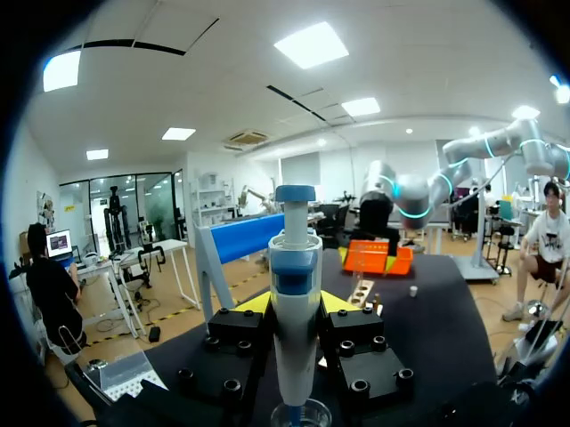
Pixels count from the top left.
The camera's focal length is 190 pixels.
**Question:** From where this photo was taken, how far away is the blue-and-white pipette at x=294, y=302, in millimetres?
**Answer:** 79 millimetres or so.

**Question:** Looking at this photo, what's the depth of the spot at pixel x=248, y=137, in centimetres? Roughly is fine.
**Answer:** Approximately 401 centimetres.

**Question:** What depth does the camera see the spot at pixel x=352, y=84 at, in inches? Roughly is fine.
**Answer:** Around 82 inches.

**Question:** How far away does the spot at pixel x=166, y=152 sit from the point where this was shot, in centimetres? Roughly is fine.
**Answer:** Maybe 385 centimetres.

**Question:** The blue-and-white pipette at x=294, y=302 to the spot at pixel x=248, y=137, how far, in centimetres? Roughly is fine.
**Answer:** Best guess: 455 centimetres.

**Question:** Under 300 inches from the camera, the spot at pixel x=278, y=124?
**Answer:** Yes

